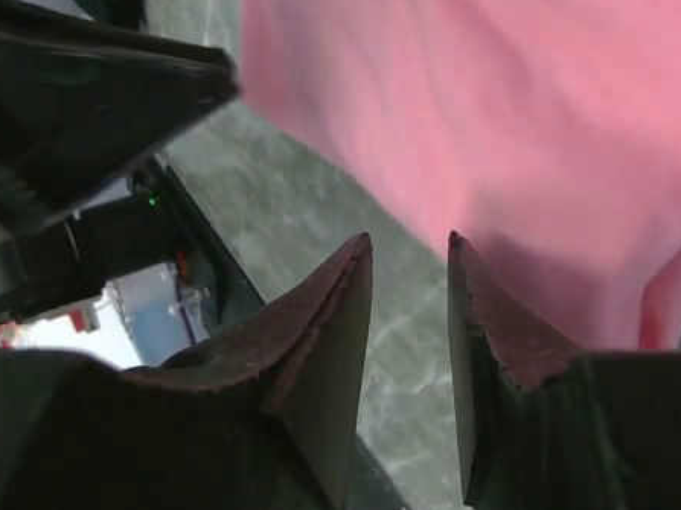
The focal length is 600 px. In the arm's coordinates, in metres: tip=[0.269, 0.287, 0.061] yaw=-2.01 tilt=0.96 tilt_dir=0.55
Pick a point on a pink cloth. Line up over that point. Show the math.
Pink cloth: pixel (524, 19)
Spot straight below the gripper: (495, 213)
Error right in the image ≈ 0.004 m
Error up in the image ≈ 0.053 m
Image right, in the arm's axes = (cos(yaw), sin(yaw)) = (cos(-2.01), sin(-2.01)) = (-0.425, -0.905)
Image up, in the arm's axes = (-sin(yaw), cos(yaw)) = (0.905, -0.425)
Move = error right × image right + error up × image up = 0.004 × (-0.425, -0.905) + 0.053 × (0.905, -0.425) = (0.046, -0.026) m
Target = tip + move = (0.269, 0.287) + (0.046, -0.026) = (0.315, 0.261) m
Length of the move = √(0.046² + (-0.026)²) = 0.053 m
Lined up to begin with (within 0.02 m)? 0.053 ≥ 0.02, so no
